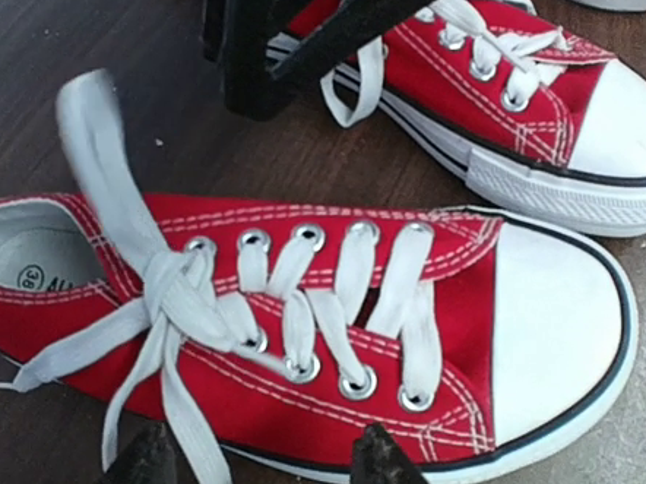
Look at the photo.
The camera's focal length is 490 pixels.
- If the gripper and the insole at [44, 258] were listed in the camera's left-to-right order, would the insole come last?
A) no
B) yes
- A
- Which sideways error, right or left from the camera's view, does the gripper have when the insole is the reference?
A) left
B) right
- B
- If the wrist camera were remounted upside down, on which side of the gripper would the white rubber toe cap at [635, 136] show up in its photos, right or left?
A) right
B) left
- B
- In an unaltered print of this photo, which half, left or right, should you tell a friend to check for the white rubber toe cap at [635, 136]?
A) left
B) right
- B
